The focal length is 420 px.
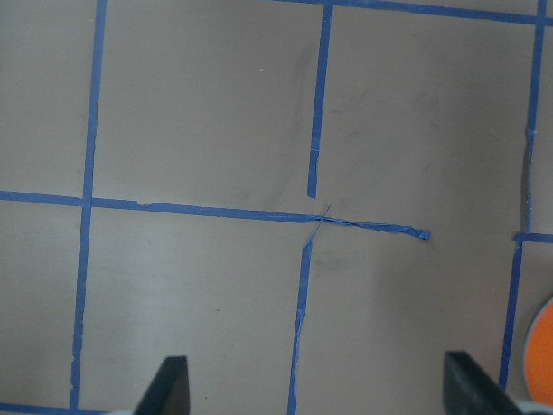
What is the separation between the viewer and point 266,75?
1.487 ft

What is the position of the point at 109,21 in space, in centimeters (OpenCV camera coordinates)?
(-17.8, -19.8, 45.0)

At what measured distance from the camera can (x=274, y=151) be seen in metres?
0.456

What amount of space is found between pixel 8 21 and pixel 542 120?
1.926 ft

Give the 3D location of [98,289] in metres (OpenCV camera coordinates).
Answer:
(-0.196, 0.090, 0.461)

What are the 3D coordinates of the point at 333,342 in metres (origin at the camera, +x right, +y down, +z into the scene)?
(0.064, 0.150, 0.466)

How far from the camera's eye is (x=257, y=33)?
0.451m

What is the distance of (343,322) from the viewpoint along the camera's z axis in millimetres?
465

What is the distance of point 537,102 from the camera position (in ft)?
1.497

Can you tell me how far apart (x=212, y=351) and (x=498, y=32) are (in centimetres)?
46.9

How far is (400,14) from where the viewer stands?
451 mm

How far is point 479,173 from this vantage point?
0.459 meters

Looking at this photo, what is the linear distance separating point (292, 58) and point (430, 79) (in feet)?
0.497

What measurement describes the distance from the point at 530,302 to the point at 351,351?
0.210 meters

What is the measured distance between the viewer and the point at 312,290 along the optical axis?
0.463m

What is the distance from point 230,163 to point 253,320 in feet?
0.574

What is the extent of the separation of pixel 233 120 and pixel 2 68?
0.253m

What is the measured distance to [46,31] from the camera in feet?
1.476
